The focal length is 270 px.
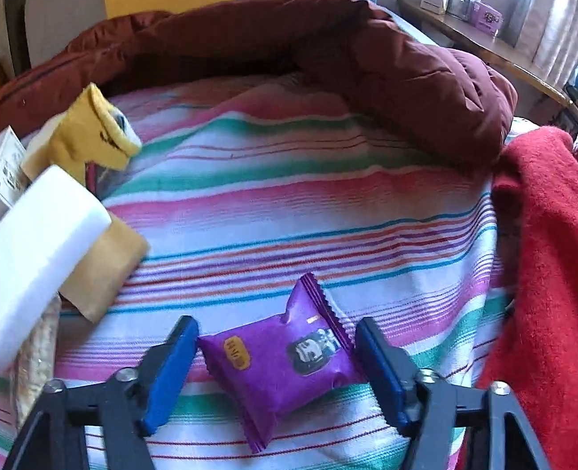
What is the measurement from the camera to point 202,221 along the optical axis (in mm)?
154

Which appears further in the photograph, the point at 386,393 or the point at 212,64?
the point at 212,64

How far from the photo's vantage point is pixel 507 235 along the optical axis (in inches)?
5.88

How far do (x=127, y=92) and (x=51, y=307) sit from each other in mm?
250

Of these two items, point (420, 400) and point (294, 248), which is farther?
point (294, 248)

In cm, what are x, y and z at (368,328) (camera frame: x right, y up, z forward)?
(3.0, -3.5, 9.6)

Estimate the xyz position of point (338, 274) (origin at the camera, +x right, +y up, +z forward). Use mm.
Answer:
(26, -21, 141)

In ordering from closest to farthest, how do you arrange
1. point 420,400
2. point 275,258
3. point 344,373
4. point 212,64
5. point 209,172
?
point 420,400 → point 344,373 → point 275,258 → point 209,172 → point 212,64

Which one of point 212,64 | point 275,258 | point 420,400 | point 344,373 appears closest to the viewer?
point 420,400

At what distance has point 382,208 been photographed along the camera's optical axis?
162mm

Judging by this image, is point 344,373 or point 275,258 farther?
point 275,258

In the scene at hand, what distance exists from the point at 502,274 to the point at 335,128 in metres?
0.162

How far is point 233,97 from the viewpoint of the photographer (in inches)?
7.92

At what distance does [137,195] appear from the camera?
155 millimetres

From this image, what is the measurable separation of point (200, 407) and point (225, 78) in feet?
0.895

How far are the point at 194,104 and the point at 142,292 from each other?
0.548 feet

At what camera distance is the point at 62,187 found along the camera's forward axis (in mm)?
93

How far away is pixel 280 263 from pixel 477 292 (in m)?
0.108

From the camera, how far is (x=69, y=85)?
192 mm

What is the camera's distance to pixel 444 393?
0.059 meters

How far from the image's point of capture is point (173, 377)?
7.6 cm

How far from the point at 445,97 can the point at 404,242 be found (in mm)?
94

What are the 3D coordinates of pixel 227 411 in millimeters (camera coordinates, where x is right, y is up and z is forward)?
(-27, -80, 104)
